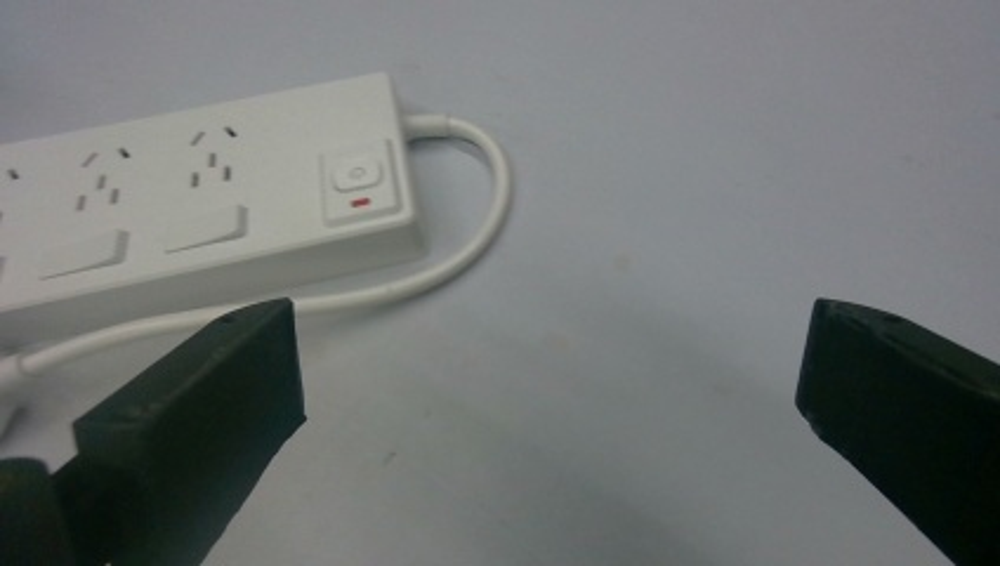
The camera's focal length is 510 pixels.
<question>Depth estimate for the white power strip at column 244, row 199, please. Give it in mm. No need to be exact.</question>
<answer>195 millimetres</answer>
